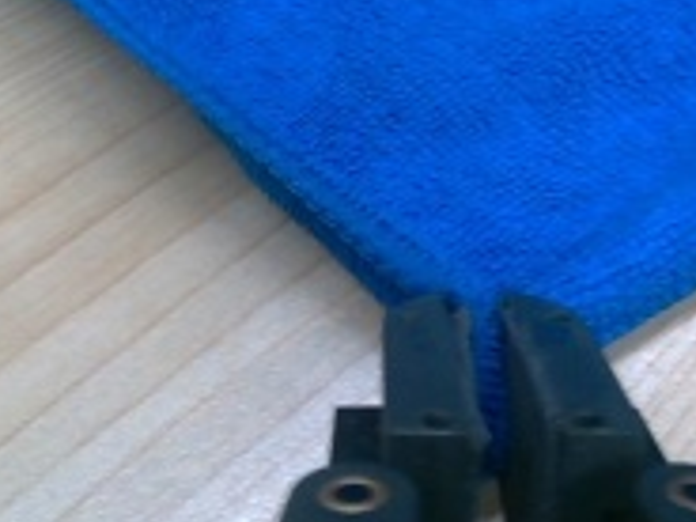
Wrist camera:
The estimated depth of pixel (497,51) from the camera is 130 mm.
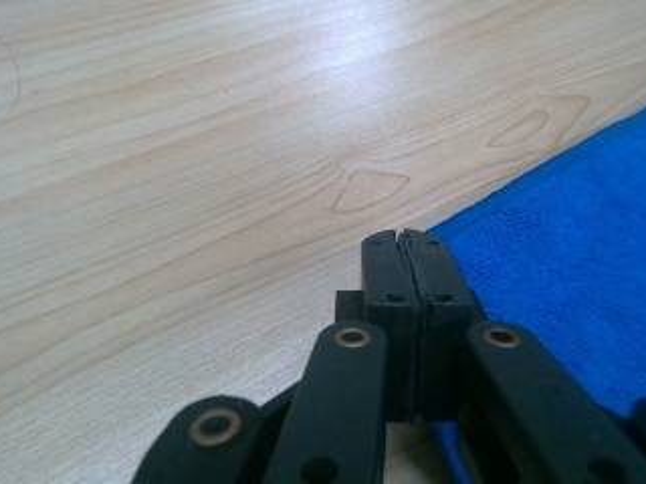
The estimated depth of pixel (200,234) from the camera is 140 mm.
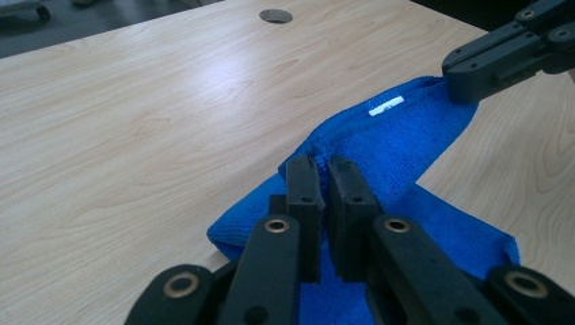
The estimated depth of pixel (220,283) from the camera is 62 mm.
